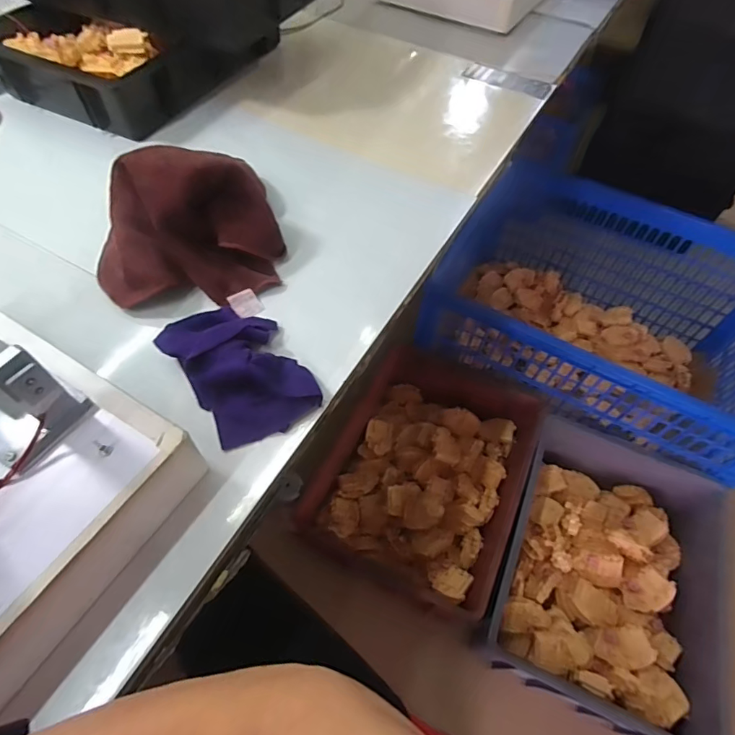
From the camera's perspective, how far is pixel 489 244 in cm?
147.7

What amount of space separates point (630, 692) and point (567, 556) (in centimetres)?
24.1

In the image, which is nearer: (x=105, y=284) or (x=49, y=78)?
(x=105, y=284)

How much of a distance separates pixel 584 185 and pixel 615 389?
648 millimetres

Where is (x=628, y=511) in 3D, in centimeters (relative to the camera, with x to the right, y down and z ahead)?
(62.4, 34.5, 108.5)

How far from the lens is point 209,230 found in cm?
50.2

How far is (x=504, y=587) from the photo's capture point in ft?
2.808

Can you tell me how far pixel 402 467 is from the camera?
1.098m

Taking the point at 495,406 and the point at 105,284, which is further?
the point at 495,406

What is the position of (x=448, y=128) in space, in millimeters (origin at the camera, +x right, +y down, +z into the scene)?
(148, -440, 834)

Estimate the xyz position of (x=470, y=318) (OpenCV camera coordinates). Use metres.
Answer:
(0.251, -0.121, 1.106)

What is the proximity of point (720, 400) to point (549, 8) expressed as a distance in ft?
3.578

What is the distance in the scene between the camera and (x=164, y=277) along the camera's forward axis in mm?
484

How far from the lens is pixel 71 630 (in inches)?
13.28

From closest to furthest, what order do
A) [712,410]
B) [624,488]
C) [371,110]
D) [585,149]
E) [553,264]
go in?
1. [371,110]
2. [712,410]
3. [624,488]
4. [553,264]
5. [585,149]

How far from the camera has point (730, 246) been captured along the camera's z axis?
120.4 centimetres

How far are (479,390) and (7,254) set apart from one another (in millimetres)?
968

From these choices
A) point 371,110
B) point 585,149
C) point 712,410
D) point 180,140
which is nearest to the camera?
point 180,140

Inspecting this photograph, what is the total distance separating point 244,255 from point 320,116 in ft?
1.312

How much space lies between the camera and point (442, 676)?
3.136 ft

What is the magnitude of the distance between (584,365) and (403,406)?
47.2 cm

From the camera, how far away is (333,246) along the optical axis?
597 mm

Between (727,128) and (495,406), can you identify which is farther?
(727,128)
